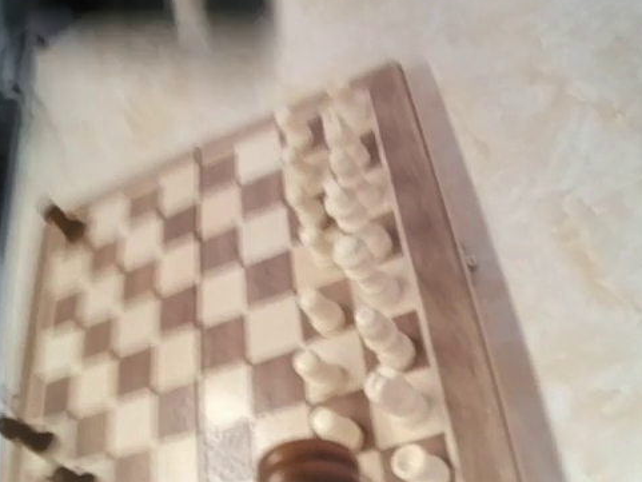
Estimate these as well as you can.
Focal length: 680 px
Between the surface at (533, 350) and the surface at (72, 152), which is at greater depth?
The surface at (72, 152)
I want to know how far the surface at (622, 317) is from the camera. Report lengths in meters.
Approx. 0.296 m
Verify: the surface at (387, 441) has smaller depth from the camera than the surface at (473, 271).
Yes
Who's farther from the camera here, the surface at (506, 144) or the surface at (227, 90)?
The surface at (227, 90)
